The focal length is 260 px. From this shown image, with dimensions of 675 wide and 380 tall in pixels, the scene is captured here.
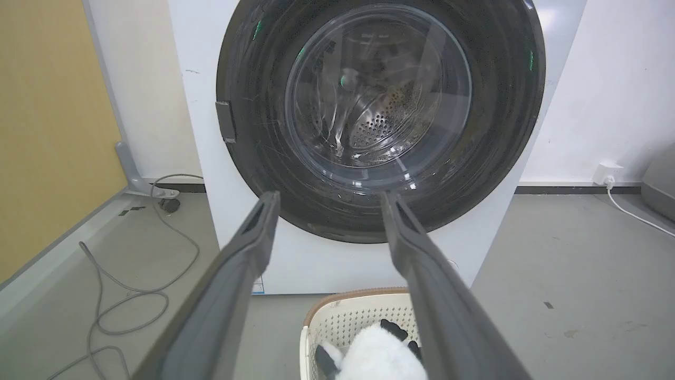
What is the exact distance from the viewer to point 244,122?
1.320ft

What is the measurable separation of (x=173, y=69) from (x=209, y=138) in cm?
63.3

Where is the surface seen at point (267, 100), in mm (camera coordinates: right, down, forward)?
(-108, -133, 407)

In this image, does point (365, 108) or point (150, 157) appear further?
point (150, 157)

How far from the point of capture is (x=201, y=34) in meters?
0.365

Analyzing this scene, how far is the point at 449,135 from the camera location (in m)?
0.474

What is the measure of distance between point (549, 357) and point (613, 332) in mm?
221

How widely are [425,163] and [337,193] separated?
18.1cm

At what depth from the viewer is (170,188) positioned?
109.0cm

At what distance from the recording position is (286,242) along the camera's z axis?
56.1cm

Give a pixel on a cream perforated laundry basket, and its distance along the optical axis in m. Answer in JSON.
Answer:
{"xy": [348, 317], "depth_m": 0.526}

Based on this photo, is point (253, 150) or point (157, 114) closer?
point (253, 150)

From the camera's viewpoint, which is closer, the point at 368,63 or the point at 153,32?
the point at 368,63

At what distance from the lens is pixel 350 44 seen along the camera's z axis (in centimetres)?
40.0

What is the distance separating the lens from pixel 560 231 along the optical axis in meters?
0.940

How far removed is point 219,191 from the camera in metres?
0.488

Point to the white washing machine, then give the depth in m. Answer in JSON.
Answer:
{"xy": [316, 264], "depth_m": 0.599}

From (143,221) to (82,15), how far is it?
2.294 ft

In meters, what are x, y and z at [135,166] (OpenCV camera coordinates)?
(-0.792, -0.072, 1.002)
